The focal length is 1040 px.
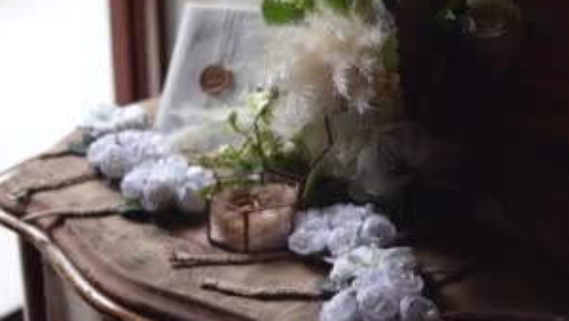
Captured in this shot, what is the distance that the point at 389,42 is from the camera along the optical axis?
3.84 feet

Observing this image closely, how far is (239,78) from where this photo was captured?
4.71 feet

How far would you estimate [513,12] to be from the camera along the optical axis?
3.98ft

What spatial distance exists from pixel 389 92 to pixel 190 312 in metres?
0.34

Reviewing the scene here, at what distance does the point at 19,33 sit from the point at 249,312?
3.66 m

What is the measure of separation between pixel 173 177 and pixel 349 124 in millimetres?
238

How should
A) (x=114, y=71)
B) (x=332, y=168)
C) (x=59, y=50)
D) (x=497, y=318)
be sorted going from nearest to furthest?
(x=497, y=318), (x=332, y=168), (x=114, y=71), (x=59, y=50)

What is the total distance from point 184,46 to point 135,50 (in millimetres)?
657

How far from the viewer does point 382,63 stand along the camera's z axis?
1.18 m

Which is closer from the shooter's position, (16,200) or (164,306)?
(164,306)

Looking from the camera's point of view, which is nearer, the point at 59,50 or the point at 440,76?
the point at 440,76

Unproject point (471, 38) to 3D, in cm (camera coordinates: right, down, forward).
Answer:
(22, -14, 121)

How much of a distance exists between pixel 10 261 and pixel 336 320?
195 cm

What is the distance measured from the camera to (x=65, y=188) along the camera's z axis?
140cm

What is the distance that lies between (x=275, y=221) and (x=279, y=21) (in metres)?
0.24

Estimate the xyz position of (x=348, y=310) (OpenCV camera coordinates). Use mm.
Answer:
(62, 147, 1022)

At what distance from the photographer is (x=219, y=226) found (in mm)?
1251

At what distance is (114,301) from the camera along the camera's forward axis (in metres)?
1.18

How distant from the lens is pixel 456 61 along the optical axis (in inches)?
47.7

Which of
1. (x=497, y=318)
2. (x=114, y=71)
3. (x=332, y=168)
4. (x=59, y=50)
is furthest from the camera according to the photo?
(x=59, y=50)

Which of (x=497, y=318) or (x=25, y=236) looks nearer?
(x=497, y=318)

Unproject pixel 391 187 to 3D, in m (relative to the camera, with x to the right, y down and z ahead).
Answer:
(0.13, 0.03, 1.24)

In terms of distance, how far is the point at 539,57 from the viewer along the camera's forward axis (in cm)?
231
